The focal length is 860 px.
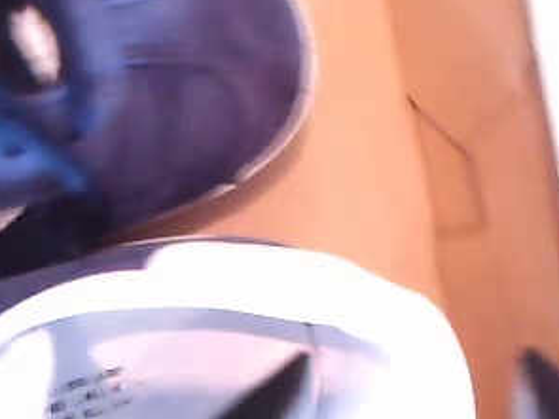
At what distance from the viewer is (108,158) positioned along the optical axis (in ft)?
0.617

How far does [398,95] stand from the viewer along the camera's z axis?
28.4cm

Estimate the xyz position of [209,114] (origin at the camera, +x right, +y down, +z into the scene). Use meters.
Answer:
(-0.016, -0.023, 0.208)

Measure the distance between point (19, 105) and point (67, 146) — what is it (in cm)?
1.3

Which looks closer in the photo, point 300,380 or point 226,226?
point 300,380

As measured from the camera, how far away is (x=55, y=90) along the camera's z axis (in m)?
0.180

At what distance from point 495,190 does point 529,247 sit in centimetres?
2.2

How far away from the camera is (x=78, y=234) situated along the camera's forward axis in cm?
18.4

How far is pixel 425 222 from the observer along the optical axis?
0.281 m

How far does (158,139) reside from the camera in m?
0.199

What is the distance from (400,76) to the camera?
285 mm

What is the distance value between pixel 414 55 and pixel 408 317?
0.134 meters

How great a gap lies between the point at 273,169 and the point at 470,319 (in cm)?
8.0

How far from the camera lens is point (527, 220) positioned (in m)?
0.242

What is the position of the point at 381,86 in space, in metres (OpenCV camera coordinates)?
(0.034, -0.041, 0.282)

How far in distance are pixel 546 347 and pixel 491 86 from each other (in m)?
0.077

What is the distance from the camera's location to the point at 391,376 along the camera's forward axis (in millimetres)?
176

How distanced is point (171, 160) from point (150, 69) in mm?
21

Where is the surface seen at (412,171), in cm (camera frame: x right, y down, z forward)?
(4.4, -1.3, 28.1)
